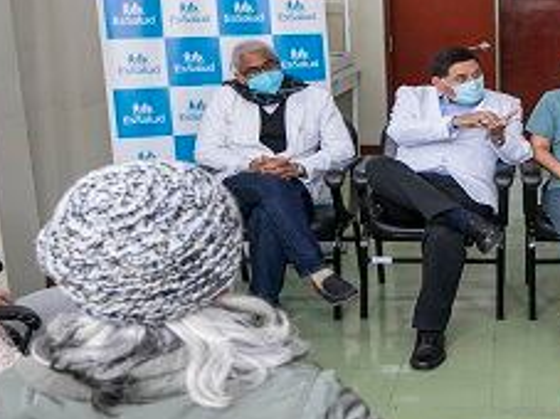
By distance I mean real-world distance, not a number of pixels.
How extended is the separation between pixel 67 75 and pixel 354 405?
344cm

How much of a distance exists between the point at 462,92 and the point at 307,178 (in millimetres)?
732

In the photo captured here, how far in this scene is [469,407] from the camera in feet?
8.27

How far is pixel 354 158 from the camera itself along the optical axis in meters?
3.47

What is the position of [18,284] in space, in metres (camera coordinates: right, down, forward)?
(-1.03, 0.30, 3.73)

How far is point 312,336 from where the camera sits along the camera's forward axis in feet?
10.5

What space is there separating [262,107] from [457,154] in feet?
2.78

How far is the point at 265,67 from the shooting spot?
11.1 ft

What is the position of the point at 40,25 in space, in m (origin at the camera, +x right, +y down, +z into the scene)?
(-1.02, -0.83, 3.91)

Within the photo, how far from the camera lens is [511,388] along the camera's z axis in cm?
261

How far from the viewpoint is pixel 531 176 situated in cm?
299

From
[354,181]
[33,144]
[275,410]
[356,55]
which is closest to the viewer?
[275,410]

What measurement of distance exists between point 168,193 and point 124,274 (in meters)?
0.10

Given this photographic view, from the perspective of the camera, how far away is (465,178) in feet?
10.4

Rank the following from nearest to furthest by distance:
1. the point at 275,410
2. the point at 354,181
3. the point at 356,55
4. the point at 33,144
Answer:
the point at 275,410
the point at 354,181
the point at 33,144
the point at 356,55

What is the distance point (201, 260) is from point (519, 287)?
276cm

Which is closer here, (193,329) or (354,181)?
(193,329)

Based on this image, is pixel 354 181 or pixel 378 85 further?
pixel 378 85

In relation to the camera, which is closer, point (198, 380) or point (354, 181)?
point (198, 380)

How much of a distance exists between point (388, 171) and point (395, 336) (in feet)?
2.10

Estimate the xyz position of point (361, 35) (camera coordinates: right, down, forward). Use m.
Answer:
(0.66, -1.40, 6.41)

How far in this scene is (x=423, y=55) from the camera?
6.35m

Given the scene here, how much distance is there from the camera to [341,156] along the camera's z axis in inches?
134
